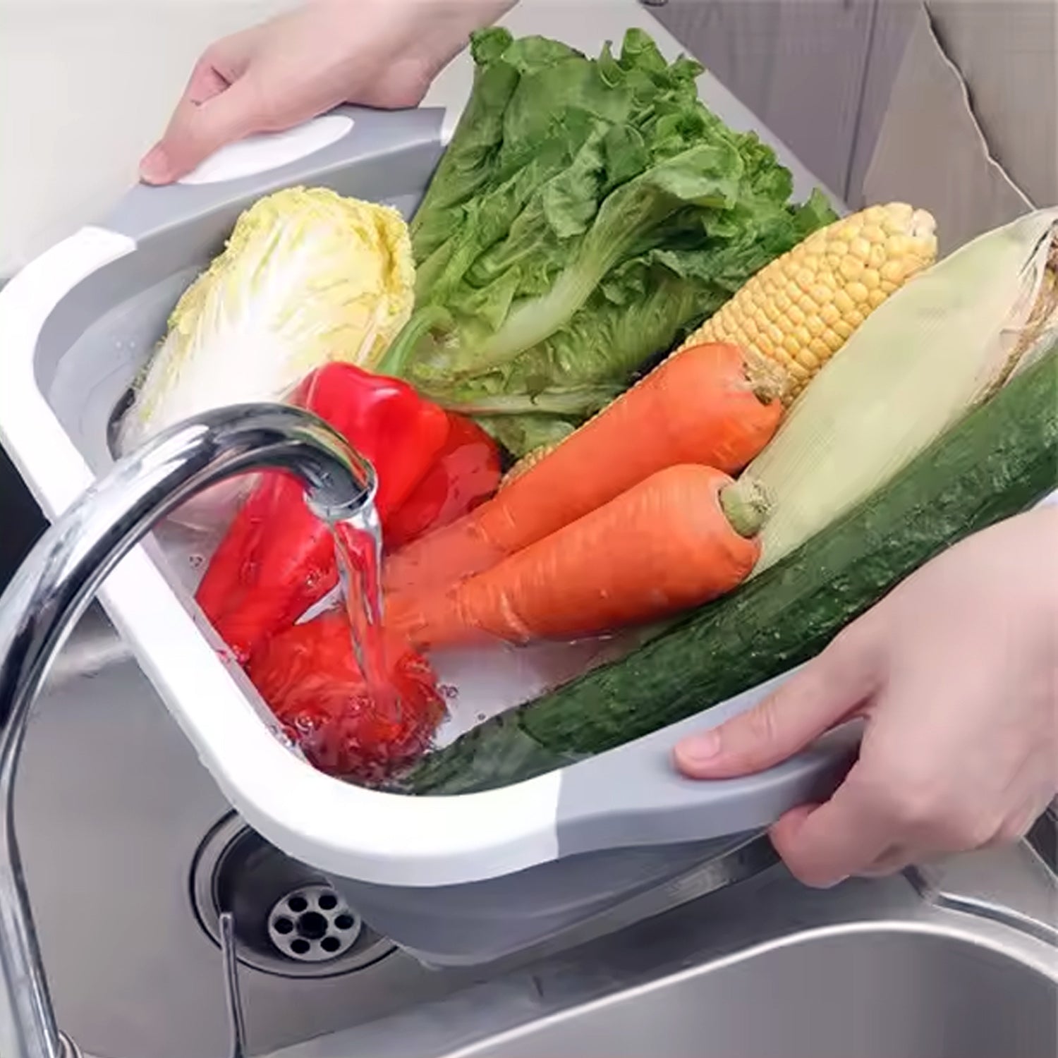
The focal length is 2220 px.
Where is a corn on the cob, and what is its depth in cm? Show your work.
Position in the image: (824, 289)
Edges: (680, 346), (932, 217)
Span in pixels = √((932 − 680)² + (346 − 217)²) = 283 px
Real span ≈ 12.1 cm
Distance from the camera = focal length × real span ÷ span in pixels = 2220 × 12.1 ÷ 283 = 94.9 cm
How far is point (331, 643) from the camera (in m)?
0.937
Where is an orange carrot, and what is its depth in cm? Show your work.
Position in the image: (609, 461)
Edges: (386, 585), (767, 372)
Span in pixels = √((767 − 386)² + (585 − 372)²) = 436 px
Real span ≈ 18.9 cm
Distance from the camera = focal length × real span ÷ span in pixels = 2220 × 18.9 ÷ 436 = 96.2 cm
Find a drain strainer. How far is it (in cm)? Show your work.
Position in the image: (278, 907)
Edges: (196, 854), (365, 966)
Span in pixels = √((365 − 196)² + (966 − 854)²) = 203 px
Real span ≈ 9.7 cm
Distance from the camera = focal length × real span ÷ span in pixels = 2220 × 9.7 ÷ 203 = 106.1 cm
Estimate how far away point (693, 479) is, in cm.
91.5
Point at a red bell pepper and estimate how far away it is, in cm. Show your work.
Position in the image: (283, 523)
Edges: (220, 635), (406, 385)
Span in pixels = √((406 − 220)² + (635 − 385)²) = 312 px
Real span ≈ 13.5 cm
Distance from the camera = focal length × real span ÷ span in pixels = 2220 × 13.5 ÷ 312 = 96.1 cm
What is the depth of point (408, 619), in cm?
96.2
